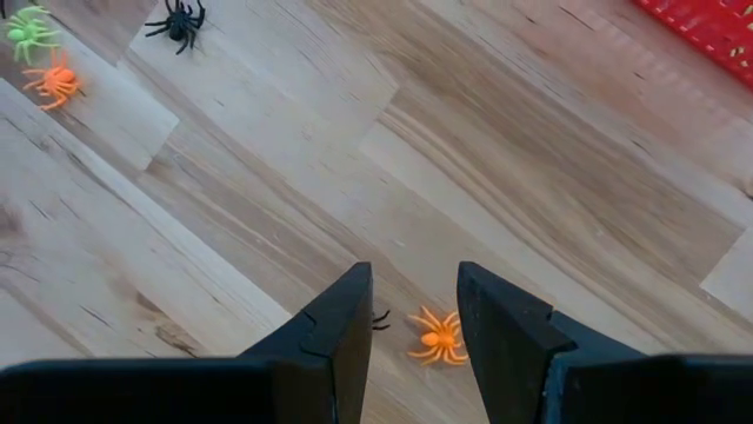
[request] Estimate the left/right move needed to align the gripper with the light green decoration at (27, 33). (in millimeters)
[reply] left by 212 mm
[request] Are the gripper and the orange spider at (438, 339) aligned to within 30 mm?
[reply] no
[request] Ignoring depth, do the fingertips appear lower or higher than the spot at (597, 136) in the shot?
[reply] lower
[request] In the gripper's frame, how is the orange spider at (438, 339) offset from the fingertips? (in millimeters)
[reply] right by 16 mm, down by 68 mm, forward by 59 mm
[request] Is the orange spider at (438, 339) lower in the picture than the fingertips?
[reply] yes
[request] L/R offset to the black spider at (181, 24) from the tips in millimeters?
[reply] left by 121 mm
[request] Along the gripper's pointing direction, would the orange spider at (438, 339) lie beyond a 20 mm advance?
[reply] yes
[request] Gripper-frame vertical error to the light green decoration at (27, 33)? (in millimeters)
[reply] up by 75 mm
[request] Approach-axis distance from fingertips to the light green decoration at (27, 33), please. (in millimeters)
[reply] ~141 mm
